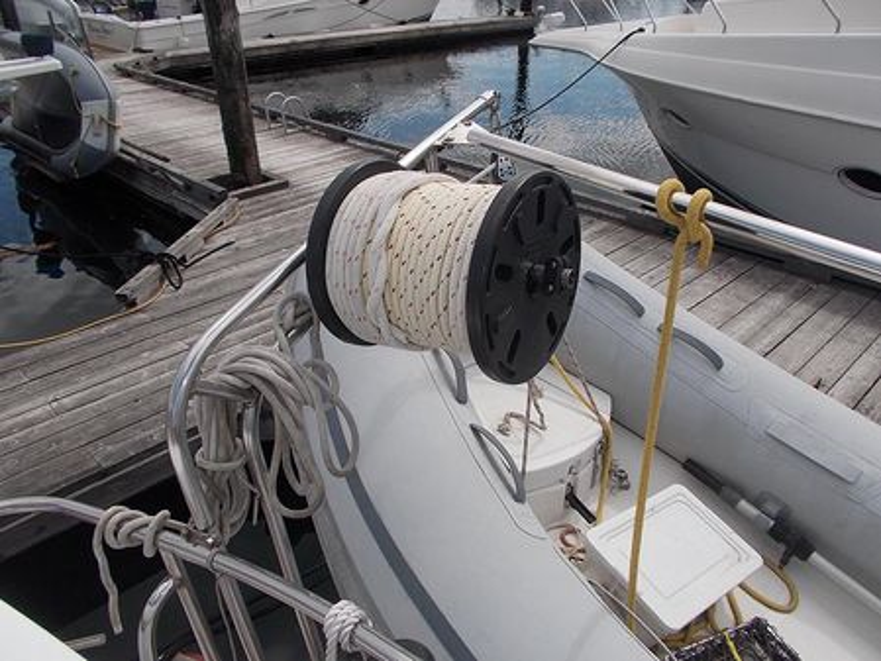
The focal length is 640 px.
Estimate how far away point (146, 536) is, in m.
1.32
